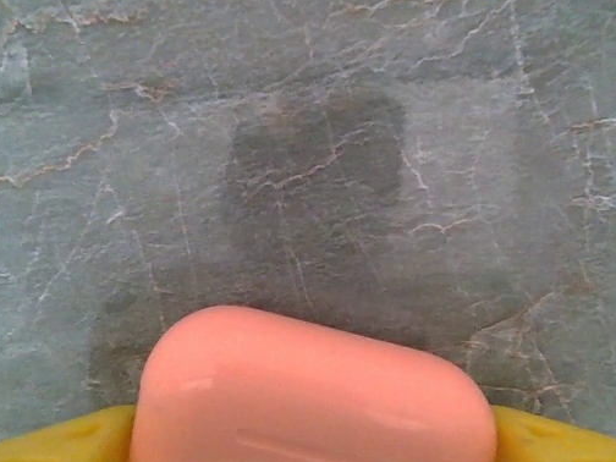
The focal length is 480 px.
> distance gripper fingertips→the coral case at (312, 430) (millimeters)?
23 mm
